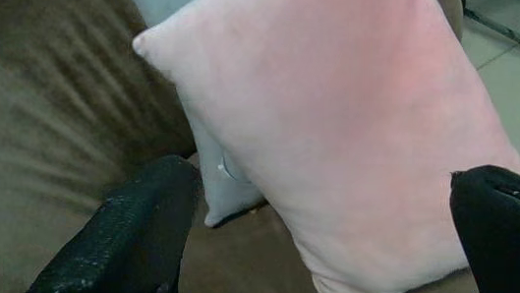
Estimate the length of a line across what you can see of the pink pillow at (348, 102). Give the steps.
Actual span ~ 23.8 cm
Edges: (249, 175), (450, 28)
Apparent span = sqrt((450 - 249)**2 + (175 - 28)**2) = 249 px
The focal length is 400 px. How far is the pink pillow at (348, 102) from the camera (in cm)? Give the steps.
Depth = focal length * actual span / apparent span = 400 * 23.8 / 249 = 38.2 cm
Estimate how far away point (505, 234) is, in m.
0.079
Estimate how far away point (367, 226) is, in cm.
40.0
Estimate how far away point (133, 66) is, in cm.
62.4
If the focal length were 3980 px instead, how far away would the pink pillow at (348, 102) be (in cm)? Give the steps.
Depth = focal length * actual span / apparent span = 3980 * 23.8 / 249 = 380.4 cm
